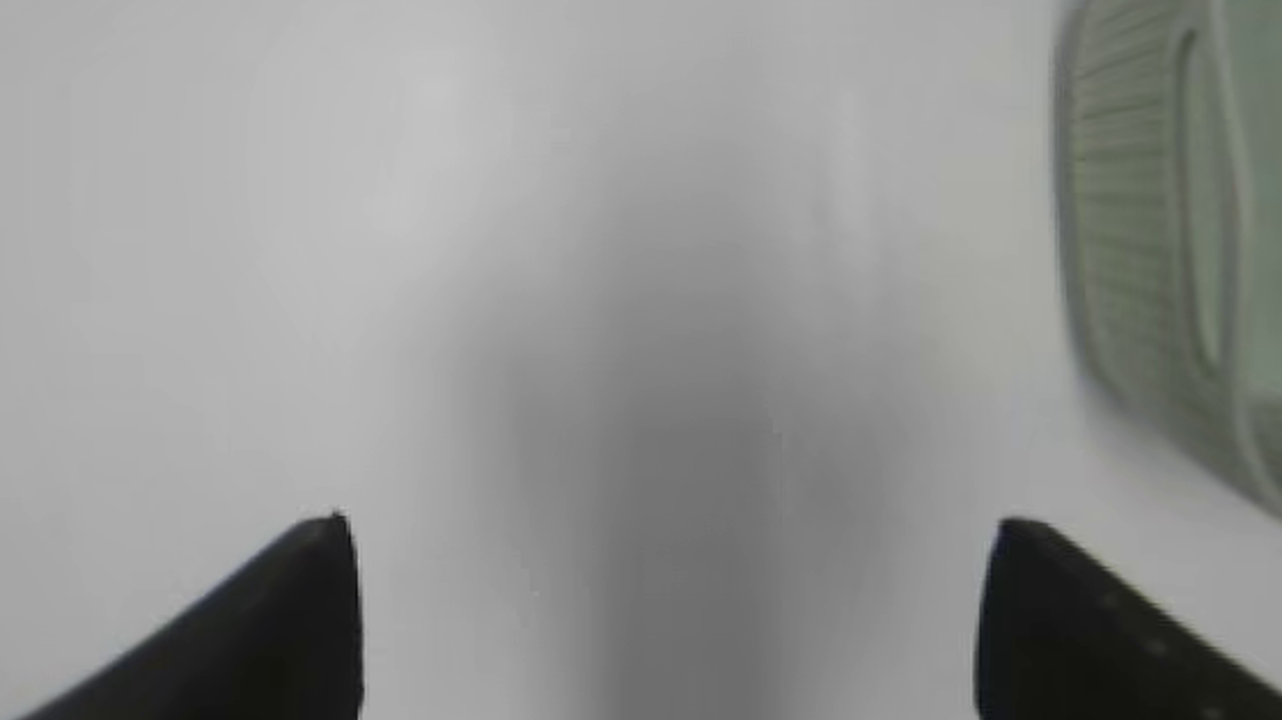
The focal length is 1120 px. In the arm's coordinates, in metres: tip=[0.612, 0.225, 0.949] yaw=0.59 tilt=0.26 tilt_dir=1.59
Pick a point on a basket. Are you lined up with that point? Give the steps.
Basket: pixel (1269, 322)
Going straight down, the gripper lands at: (565, 339)
Offset right in the picture ≈ 0.182 m
Offset up in the picture ≈ 0.006 m
Picture right, in the arm's axes = (cos(yaw), sin(yaw)) = (cos(0.59), sin(0.59)) = (0.831, 0.556)
Picture up, in the arm's axes = (-sin(yaw), cos(yaw)) = (-0.556, 0.831)
Move = offset right * picture right + offset up * picture up = 0.182 * (0.831, 0.556) + 0.006 * (-0.556, 0.831) = (0.148, 0.106) m
Target = tip + move = (0.612, 0.225) + (0.148, 0.106) = (0.760, 0.331) m
Length of the move = sqrt(0.148^2 + 0.106^2) = 0.182 m
Lined up (within 0.02 m)? 0.182 >= 0.02, so no
